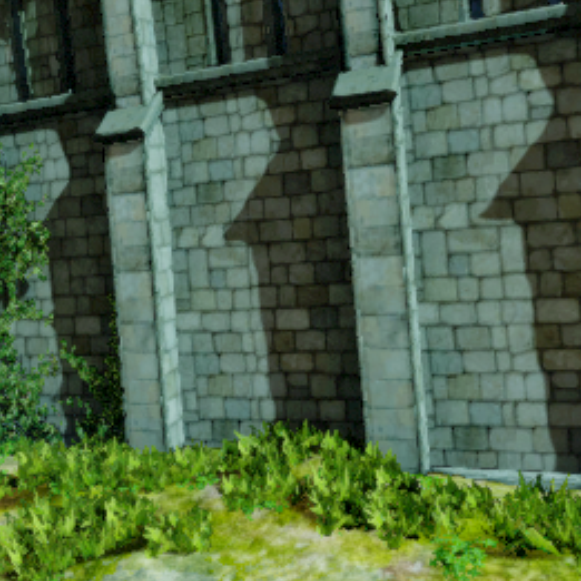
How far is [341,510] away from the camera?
7723 mm

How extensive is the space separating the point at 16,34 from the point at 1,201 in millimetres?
2822

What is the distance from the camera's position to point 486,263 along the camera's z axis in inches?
355

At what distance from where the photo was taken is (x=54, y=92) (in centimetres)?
1145

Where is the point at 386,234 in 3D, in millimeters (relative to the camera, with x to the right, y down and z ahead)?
(1218, -734, 8959)

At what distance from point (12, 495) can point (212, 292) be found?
370 cm

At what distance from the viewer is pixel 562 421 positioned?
8.86m

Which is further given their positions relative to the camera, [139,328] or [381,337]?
[139,328]

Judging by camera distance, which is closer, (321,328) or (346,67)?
(346,67)

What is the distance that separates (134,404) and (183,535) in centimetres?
349

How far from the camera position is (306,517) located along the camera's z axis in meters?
8.08

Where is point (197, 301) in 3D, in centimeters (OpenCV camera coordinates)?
(-138, 12, 1071)

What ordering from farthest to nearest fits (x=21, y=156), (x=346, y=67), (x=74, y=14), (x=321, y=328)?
(x=21, y=156)
(x=74, y=14)
(x=321, y=328)
(x=346, y=67)

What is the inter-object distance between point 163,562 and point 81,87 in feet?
24.1

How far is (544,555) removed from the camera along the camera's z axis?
267 inches

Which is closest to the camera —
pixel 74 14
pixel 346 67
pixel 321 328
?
pixel 346 67

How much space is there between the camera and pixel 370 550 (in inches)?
285

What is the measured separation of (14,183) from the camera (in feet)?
37.9

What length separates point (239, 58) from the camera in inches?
399

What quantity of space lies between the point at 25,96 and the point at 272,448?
23.5 feet

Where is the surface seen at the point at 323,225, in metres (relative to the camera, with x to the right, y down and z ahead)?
(0.47, -0.93, 9.83)

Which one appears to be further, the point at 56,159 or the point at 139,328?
the point at 56,159

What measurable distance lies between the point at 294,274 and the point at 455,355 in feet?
8.02
